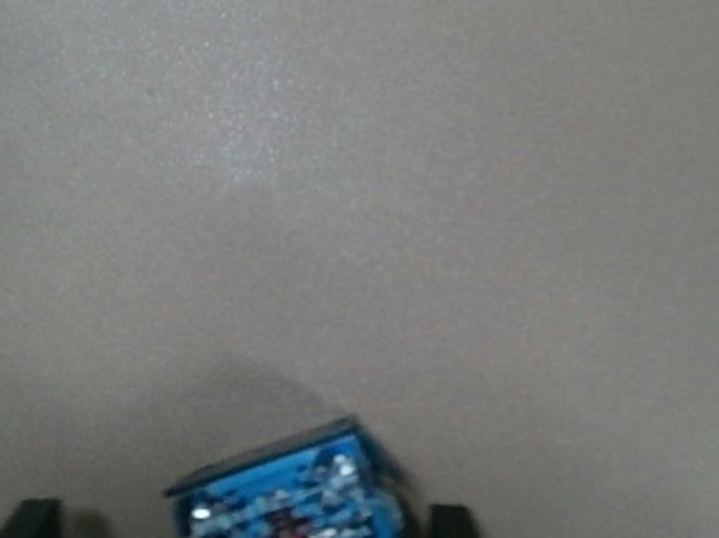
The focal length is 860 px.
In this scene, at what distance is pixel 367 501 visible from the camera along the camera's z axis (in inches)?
5.47

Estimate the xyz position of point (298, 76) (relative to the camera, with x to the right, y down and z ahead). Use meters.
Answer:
(-0.012, -0.038, 0.167)

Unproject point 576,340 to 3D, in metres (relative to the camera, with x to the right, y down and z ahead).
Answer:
(0.041, 0.013, 0.165)

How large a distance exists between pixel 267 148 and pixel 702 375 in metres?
0.09

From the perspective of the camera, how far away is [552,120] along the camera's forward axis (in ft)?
0.55

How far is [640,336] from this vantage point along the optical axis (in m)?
0.17

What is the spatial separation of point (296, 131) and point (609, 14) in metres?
0.07

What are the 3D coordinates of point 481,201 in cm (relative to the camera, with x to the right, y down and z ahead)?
(2.3, -1.3, 16.6)

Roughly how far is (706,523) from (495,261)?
62 millimetres

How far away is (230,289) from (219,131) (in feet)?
0.10

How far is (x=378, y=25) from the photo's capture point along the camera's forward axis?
16.8 cm

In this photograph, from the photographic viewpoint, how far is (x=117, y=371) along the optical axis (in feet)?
0.53

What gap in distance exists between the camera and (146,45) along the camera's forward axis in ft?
0.55

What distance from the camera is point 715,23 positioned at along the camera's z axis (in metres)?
0.17

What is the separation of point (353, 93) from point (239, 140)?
0.02 m

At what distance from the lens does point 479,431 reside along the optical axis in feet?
0.54

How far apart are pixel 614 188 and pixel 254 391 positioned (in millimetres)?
79

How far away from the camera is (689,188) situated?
0.550ft
